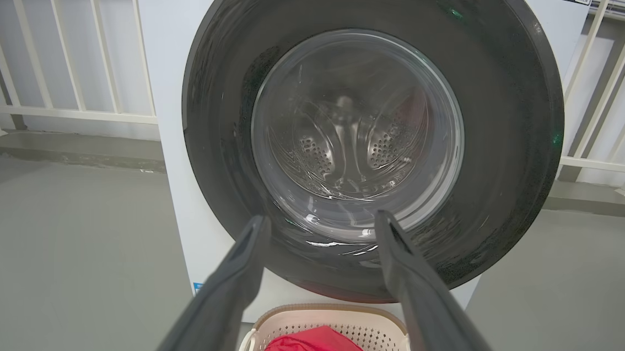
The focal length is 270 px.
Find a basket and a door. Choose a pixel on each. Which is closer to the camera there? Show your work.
Basket: pixel (331, 312), depth ≈ 50.0 cm
Door: pixel (221, 122), depth ≈ 37.4 cm
Compare the depths: 37.4 < 50.0
Answer: door
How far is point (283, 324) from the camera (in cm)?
48.6
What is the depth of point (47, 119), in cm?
124.2
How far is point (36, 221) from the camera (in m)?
0.83
